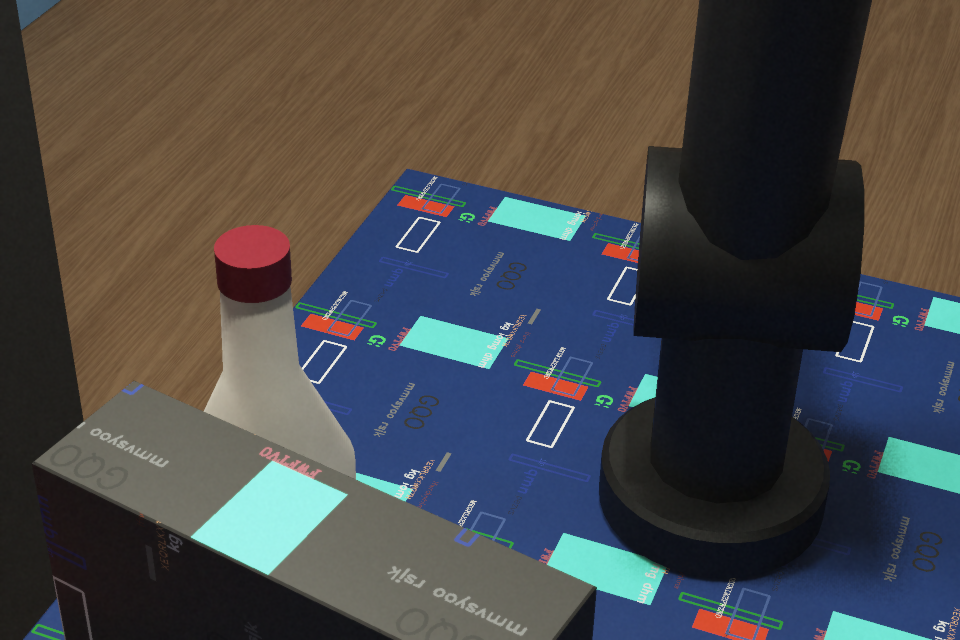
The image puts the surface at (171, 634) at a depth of 61.8 centimeters.
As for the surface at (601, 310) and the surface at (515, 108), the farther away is the surface at (515, 108).
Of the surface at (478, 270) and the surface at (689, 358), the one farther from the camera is the surface at (478, 270).
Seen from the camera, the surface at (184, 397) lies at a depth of 203.9 centimeters.
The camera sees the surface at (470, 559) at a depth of 57.3 centimeters.
